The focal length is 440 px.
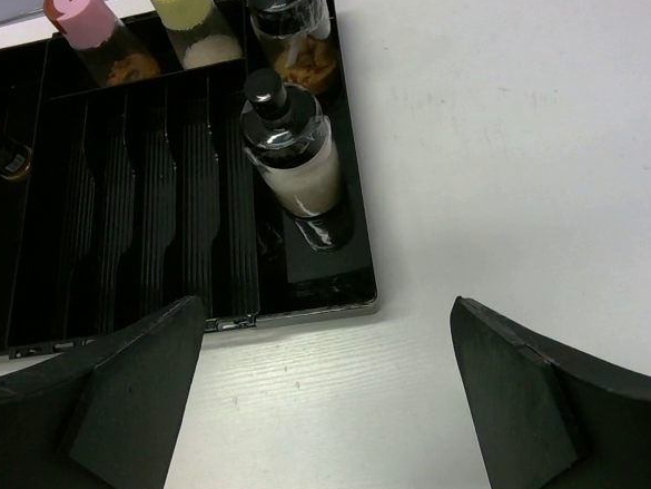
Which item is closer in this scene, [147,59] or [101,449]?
[101,449]

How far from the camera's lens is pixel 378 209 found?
385mm

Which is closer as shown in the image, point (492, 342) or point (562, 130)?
point (492, 342)

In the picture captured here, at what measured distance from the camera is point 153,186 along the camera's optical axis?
419 millimetres

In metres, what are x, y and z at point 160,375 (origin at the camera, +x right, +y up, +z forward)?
(-0.043, -0.034, 0.114)

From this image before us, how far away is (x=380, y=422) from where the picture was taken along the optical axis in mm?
329

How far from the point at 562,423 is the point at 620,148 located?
37.8cm

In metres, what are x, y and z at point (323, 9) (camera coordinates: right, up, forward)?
(-0.002, 0.193, 0.359)

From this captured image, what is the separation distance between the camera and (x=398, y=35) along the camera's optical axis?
0.44 metres

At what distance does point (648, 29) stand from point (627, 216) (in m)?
0.19

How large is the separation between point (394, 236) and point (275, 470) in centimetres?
20.7

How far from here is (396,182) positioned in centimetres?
39.1

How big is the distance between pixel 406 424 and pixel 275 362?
113 mm

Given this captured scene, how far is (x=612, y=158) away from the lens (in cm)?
36.7

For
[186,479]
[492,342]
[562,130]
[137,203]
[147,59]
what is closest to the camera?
[492,342]

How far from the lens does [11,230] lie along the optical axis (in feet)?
1.42

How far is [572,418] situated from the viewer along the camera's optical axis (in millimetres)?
72

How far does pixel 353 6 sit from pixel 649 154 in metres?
0.32

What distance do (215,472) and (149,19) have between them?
424 mm

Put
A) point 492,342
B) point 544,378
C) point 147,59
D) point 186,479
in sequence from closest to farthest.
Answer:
point 544,378 < point 492,342 < point 186,479 < point 147,59

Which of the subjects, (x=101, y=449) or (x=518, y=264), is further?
(x=518, y=264)

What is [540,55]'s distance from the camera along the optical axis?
1.346ft

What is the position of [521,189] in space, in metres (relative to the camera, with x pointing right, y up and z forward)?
(0.166, 0.046, 0.370)
